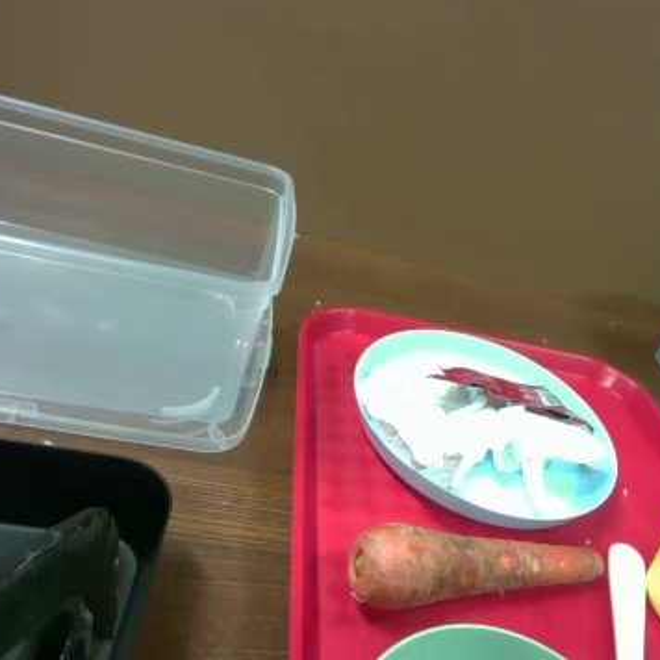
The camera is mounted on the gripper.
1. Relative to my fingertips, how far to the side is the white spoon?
Right 119mm
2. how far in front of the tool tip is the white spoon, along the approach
174mm
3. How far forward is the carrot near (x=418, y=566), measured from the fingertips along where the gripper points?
120mm
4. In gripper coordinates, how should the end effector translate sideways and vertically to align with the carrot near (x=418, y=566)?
Right 1mm and down 137mm
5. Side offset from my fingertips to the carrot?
Right 1mm
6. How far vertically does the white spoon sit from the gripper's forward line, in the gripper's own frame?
Down 197mm
